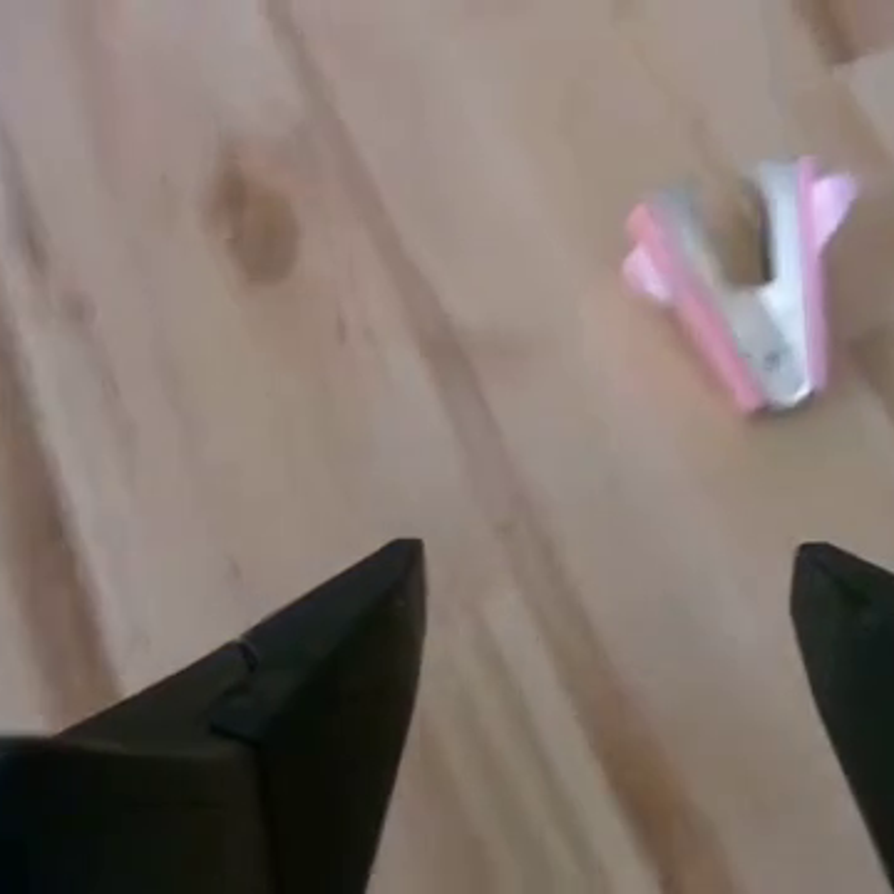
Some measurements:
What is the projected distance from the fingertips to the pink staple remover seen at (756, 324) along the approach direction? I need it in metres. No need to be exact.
Around 0.08m.
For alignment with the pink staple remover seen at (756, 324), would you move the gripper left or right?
Right.
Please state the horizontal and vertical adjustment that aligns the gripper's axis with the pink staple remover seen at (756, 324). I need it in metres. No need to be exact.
Right by 0.04m / up by 0.02m.
